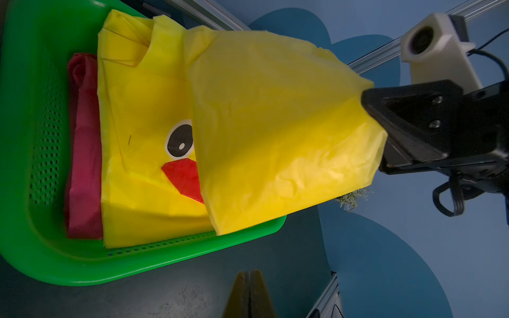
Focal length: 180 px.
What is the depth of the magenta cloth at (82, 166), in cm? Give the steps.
Real span ~ 19.3 cm
Opposite edges: (81, 53), (83, 238)
Span in the image = sqrt((83 - 81)**2 + (238 - 53)**2) = 185 px
Depth = focal length * real span / span in the image = 180 * 19.3 / 185 = 18.8 cm
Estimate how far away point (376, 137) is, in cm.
12.9
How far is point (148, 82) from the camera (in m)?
0.21
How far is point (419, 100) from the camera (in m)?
0.14
